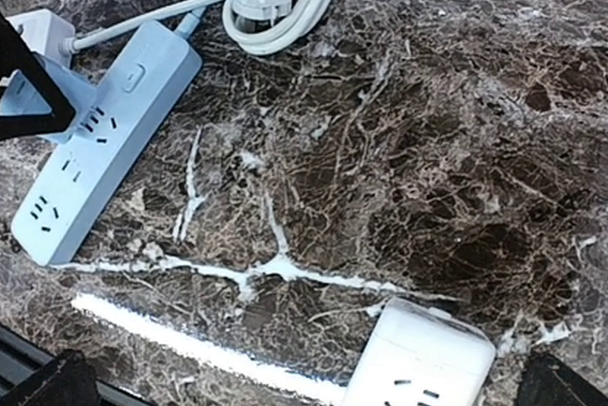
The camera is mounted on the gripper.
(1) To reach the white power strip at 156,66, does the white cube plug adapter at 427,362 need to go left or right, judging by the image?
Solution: left
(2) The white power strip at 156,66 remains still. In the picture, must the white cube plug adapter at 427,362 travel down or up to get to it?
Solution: up
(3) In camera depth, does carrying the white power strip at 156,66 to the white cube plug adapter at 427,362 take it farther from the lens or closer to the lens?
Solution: closer
